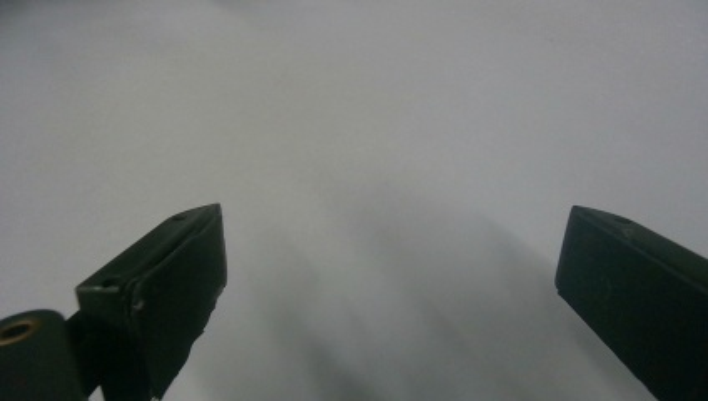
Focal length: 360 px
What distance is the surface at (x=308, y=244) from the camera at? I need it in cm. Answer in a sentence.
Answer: In camera coordinates, the surface at (x=308, y=244) has a depth of 15.2 cm.
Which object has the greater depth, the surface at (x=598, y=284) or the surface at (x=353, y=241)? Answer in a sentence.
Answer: Given the surface at (x=598, y=284) and the surface at (x=353, y=241), the farther one from the lens is the surface at (x=353, y=241).
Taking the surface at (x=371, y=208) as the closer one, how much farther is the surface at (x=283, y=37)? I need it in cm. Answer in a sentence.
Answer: Relative to the surface at (x=371, y=208), the surface at (x=283, y=37) is further back by 8.7 cm.
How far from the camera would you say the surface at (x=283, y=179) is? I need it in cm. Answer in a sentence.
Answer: The camera sees the surface at (x=283, y=179) at a depth of 17.3 cm.
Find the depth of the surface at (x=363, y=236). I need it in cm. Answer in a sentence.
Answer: The picture puts the surface at (x=363, y=236) at a depth of 15.3 cm.
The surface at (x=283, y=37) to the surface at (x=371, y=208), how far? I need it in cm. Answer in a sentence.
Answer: In the real scene, the surface at (x=283, y=37) and the surface at (x=371, y=208) are separated by 15.4 cm, point to point.
